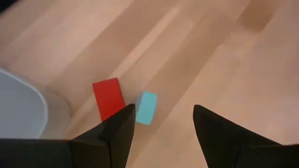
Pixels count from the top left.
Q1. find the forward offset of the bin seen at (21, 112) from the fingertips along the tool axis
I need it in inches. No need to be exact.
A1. 2 in

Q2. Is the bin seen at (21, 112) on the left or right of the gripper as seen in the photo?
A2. left

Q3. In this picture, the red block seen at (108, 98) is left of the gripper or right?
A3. left

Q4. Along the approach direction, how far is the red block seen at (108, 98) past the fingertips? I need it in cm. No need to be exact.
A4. 7 cm

